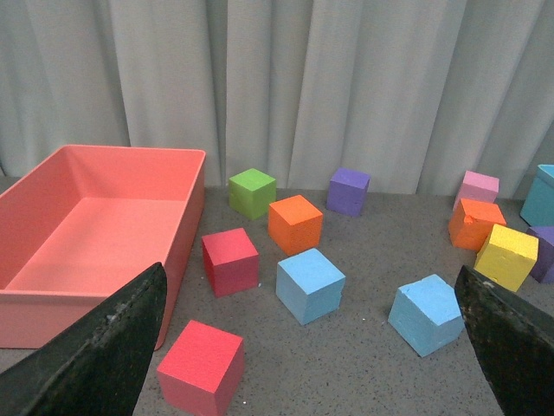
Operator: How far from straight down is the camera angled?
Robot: roughly 58 deg
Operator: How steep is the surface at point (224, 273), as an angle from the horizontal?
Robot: roughly 88 deg
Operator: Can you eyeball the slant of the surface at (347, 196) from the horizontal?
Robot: roughly 87 deg
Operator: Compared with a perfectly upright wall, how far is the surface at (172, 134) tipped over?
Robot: roughly 1 deg
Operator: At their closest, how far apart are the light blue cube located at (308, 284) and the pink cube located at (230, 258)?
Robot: roughly 3 centimeters
